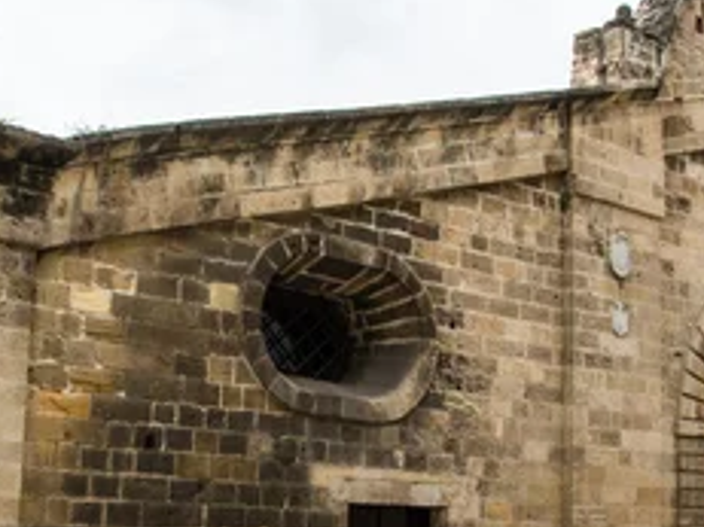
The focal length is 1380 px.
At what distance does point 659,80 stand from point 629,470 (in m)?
4.64

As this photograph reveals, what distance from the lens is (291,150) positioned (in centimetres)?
1258

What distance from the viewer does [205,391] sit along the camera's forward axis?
38.6 feet

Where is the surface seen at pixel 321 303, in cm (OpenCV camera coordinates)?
(-31, 40, 1387)

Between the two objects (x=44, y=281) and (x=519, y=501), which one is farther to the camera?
(x=519, y=501)

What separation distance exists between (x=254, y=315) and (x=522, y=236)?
3.80m

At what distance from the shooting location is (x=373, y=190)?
1328 centimetres

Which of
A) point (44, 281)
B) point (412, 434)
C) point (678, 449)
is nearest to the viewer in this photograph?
point (44, 281)

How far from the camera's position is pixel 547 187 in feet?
49.9

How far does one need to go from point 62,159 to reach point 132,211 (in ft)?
2.40

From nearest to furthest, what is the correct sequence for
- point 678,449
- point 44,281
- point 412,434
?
1. point 44,281
2. point 412,434
3. point 678,449

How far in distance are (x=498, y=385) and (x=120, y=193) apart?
487cm

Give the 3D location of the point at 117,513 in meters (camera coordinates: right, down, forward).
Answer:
(-1.91, 2.04, 11.13)

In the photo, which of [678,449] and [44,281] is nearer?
[44,281]

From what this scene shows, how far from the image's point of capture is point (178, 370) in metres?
11.6

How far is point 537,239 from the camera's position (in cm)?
1500

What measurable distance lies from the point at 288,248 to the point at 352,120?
55.7 inches

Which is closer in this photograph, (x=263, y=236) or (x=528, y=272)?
(x=263, y=236)

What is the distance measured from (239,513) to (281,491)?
0.51 m

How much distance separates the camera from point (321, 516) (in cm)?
1251

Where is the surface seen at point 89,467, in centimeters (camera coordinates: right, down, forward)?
(-212, 165, 1103)

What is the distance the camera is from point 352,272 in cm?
1327

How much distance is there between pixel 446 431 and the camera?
1369 centimetres
